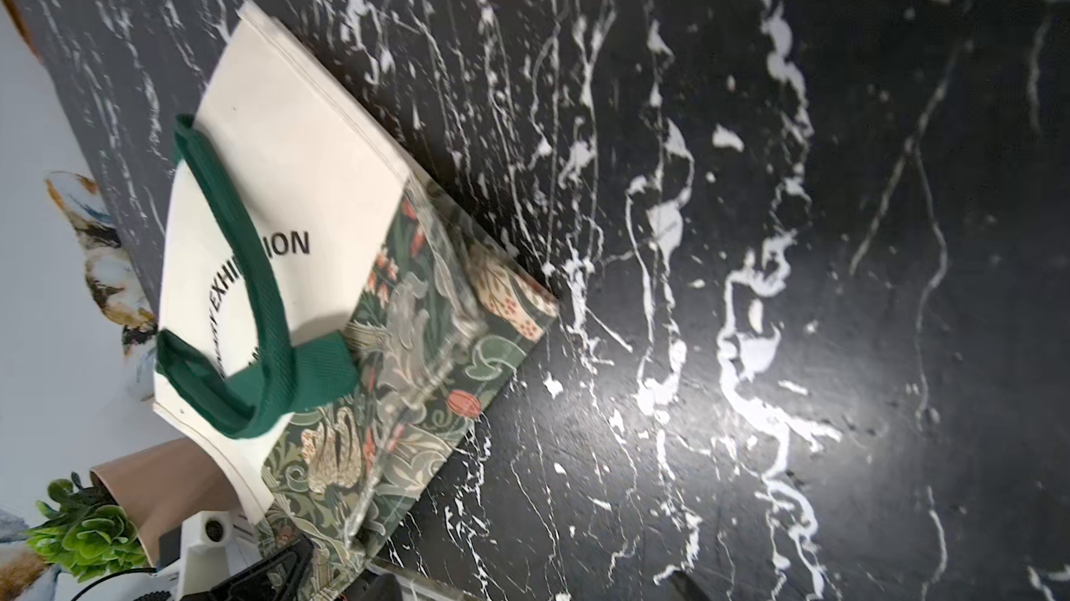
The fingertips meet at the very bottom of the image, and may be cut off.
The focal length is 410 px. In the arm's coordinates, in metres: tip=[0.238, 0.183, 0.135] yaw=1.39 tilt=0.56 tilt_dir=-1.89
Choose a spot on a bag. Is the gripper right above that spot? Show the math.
Bag: at (283, 209)
Going straight down, the gripper lands at: (678, 384)
Gap right in the picture ≈ -0.234 m
Gap up in the picture ≈ 0.065 m
Picture right, in the arm's axes = (cos(yaw), sin(yaw)) = (cos(1.39), sin(1.39)) = (0.180, 0.984)
Picture up, in the arm's axes = (-sin(yaw), cos(yaw)) = (-0.984, 0.180)
Move = gap right × picture right + gap up × picture up = -0.234 × (0.180, 0.984) + 0.065 × (-0.984, 0.180) = (-0.106, -0.219) m
New position = tip + move = (0.238, 0.183) + (-0.106, -0.219) = (0.132, -0.036) m
Length of the move = √((-0.106)² + (-0.219)²) = 0.243 m
Lined up (within 0.02 m)? 0.243 ≥ 0.02, so no
